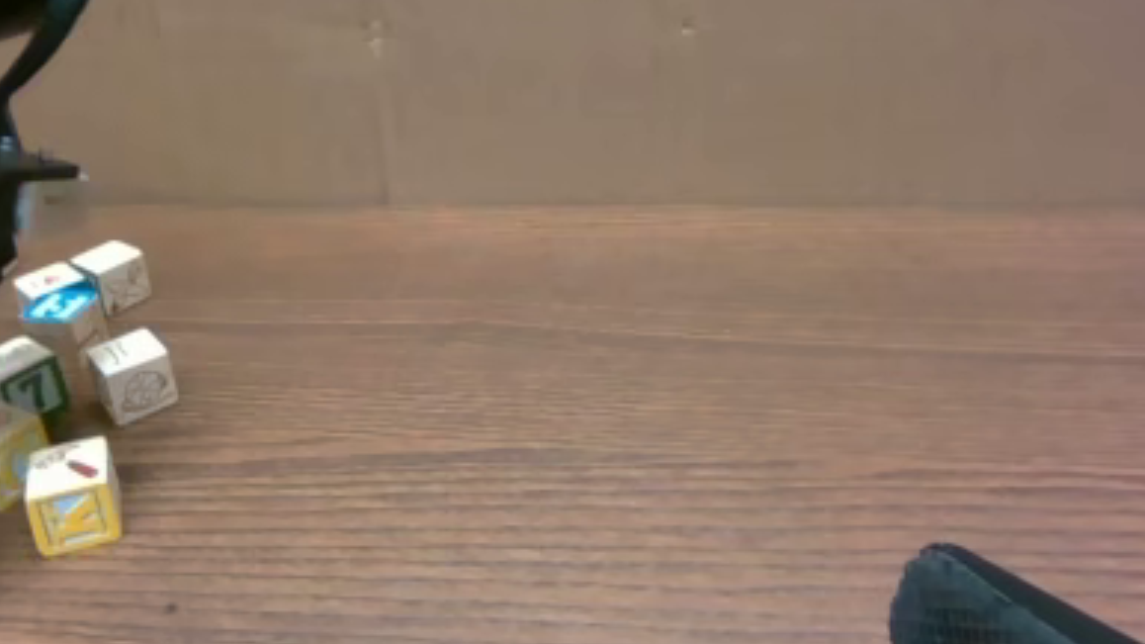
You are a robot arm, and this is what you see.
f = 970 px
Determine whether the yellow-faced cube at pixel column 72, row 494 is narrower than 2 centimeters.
No
